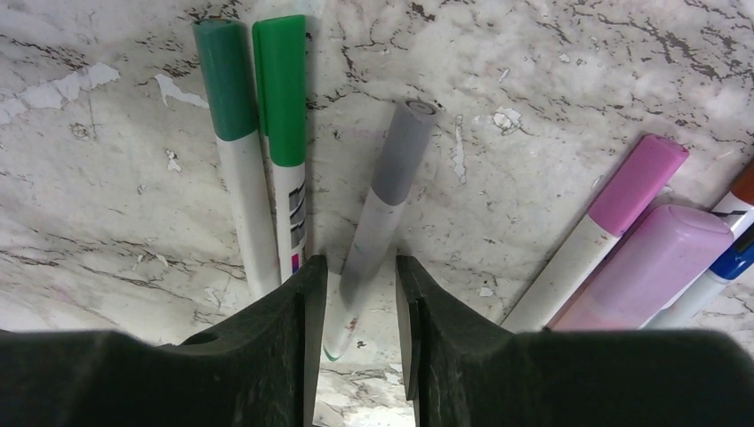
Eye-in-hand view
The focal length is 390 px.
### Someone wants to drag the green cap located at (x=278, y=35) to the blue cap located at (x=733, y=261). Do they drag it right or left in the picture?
right

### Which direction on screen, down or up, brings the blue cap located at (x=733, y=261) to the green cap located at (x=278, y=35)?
up

